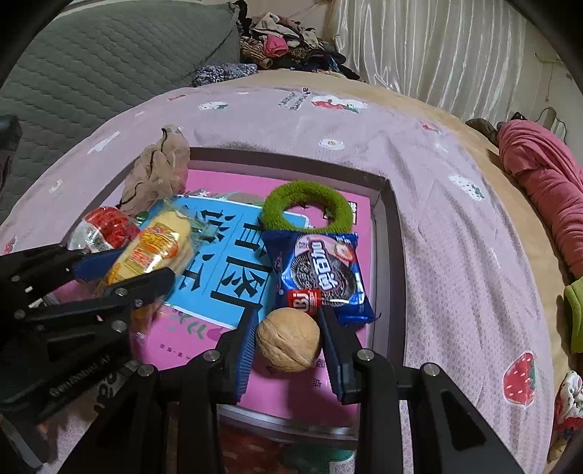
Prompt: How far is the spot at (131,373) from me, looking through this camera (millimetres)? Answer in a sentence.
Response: The camera is separated from the spot at (131,373) by 62 millimetres.

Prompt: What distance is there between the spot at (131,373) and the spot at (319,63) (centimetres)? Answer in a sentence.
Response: As the crow flies, the spot at (131,373) to the spot at (319,63) is 182 centimetres.

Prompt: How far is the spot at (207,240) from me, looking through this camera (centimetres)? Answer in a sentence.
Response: Seen from the camera, the spot at (207,240) lies at a depth of 18 centimetres.

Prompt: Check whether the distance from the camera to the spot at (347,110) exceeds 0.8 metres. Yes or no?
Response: No.

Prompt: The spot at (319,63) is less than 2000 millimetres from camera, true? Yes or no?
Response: Yes.

